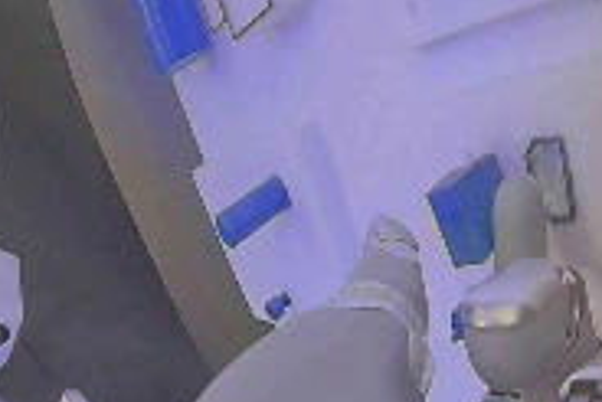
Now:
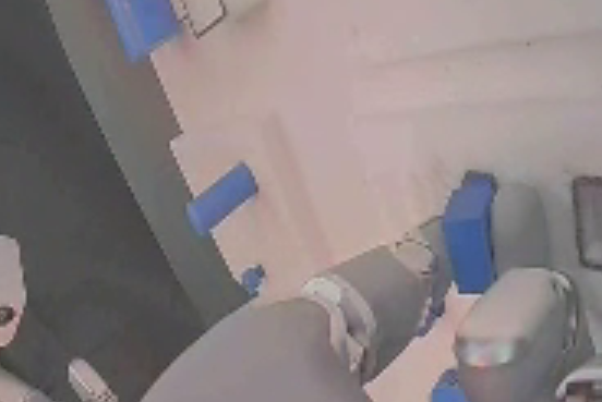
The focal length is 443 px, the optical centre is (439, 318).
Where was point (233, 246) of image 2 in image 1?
[256, 272]
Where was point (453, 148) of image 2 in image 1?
[515, 118]
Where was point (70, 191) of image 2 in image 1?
[80, 247]
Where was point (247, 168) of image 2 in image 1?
[278, 180]
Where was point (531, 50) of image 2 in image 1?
[601, 6]
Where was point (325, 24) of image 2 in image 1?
[378, 7]
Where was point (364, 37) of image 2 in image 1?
[423, 12]
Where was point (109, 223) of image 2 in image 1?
[118, 283]
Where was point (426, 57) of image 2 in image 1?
[490, 25]
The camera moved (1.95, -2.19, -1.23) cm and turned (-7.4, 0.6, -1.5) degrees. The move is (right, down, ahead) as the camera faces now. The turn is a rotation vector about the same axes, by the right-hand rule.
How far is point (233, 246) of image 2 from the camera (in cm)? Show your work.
Match in image 1: (256, 272)
Lens distortion: too large to triangulate
Depth ≈ 30.3 cm
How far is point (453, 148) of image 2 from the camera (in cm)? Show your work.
Match in image 1: (515, 118)
Lens distortion: too large to triangulate
Depth ≈ 13.4 cm
